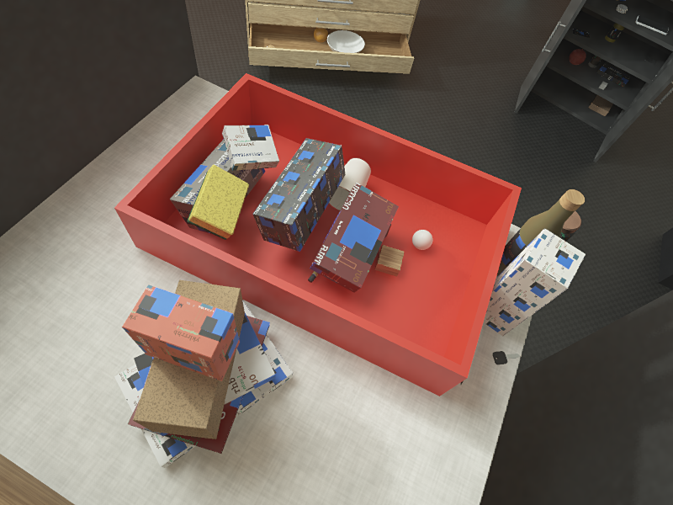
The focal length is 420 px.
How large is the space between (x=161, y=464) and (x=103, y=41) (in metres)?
0.716

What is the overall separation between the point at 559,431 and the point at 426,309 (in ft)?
1.748

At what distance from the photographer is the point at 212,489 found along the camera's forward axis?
0.592 meters

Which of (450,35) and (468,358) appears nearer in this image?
(468,358)

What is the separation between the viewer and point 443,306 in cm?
78.1

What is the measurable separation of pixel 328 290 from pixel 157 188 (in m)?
0.351

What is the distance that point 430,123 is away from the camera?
2.129m

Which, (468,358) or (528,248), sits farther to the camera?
(528,248)

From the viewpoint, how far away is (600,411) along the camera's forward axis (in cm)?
88.5

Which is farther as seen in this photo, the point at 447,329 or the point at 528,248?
the point at 447,329

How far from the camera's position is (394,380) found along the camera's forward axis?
70.2cm

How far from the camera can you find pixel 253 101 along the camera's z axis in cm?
90.6

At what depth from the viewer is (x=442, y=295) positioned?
0.792 meters

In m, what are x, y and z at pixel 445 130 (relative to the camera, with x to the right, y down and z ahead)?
(0.550, -0.618, 2.116)

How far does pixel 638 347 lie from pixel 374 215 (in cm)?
62.6

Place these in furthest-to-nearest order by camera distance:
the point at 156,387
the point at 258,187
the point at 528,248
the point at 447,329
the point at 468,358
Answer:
1. the point at 258,187
2. the point at 447,329
3. the point at 528,248
4. the point at 468,358
5. the point at 156,387

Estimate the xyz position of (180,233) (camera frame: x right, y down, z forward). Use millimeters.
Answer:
(-245, -30, 659)

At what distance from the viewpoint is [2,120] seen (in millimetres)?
656

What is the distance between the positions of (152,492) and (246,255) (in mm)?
396

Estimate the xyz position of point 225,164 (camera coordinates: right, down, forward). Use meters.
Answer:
(-0.205, -0.163, 0.776)

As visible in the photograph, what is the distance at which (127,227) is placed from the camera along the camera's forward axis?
2.336 feet

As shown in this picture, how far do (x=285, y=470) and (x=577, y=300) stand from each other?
1.509m

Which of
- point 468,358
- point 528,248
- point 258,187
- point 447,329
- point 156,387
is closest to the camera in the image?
point 156,387
